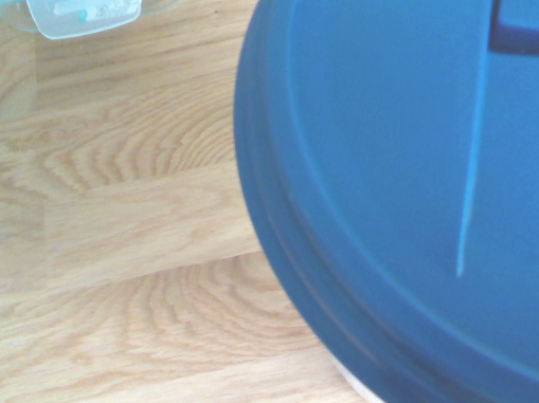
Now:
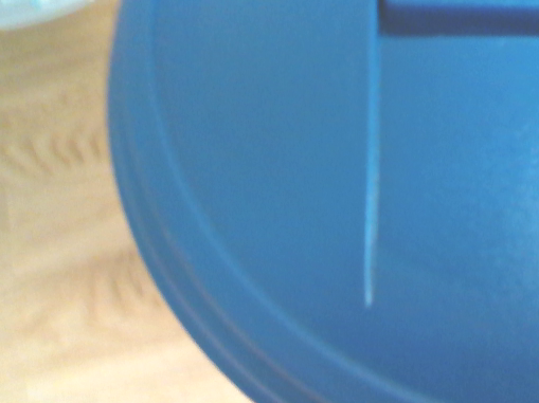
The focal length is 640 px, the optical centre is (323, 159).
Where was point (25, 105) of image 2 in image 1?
[65, 117]
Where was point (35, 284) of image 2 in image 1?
[68, 298]
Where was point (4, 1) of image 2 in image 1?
[56, 13]
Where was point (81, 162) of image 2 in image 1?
[118, 177]
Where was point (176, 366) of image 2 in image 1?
[208, 389]
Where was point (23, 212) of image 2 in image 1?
[59, 224]
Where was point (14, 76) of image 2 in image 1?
[55, 89]
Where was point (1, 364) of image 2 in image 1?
[29, 379]
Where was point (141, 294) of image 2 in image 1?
[175, 313]
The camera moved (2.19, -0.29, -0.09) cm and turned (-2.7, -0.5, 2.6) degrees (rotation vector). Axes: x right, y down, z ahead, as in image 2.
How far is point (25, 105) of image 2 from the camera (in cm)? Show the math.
Same point in image 1: (65, 117)
Lens distortion: small
Without the rotation = (65, 117) rotated by (2.7, 0.5, -2.6) degrees = (68, 98)
Shift in x = 68 - 25 = 43 px
Pixels from centre = 68 - 323 = -255 px
Depth = (focal length * move right - pixels from centre * move ahead) / shift = (640 * 2.19 - (-255) * (-0.09)) / 43 = (1401.6 - 22.95) / 43 = 1378.65 / 43 = 32.1 cm
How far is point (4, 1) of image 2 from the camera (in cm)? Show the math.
Same point in image 1: (56, 13)
Lens distortion: small
Without the rotation = (56, 13) rotated by (2.7, 0.5, -2.6) degrees = (52, -6)
Shift in x = 52 - 4 = 48 px
Pixels from centre = 52 - 323 = -271 px
Depth = (focal length * move right - pixels from centre * move ahead) / shift = (640 * 2.19 - (-271) * (-0.09)) / 48 = (1401.6 - 24.39) / 48 = 1377.21 / 48 = 28.7 cm
